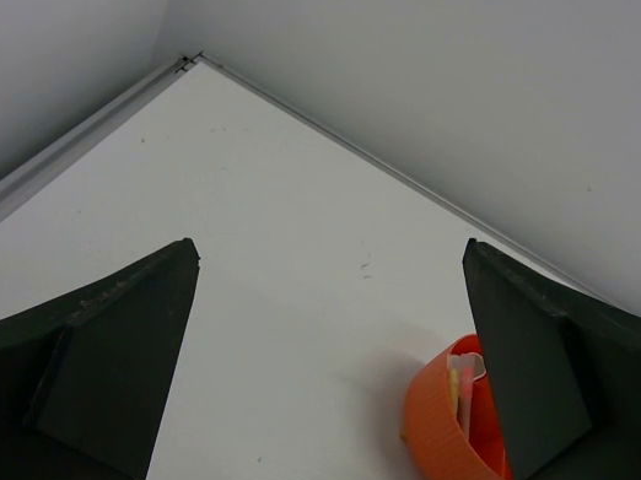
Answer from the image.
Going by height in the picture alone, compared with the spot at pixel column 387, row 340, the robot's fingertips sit higher.
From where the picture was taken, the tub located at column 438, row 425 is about 43.4 cm away.
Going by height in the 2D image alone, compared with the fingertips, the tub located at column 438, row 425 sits lower.
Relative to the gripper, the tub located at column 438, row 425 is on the right.
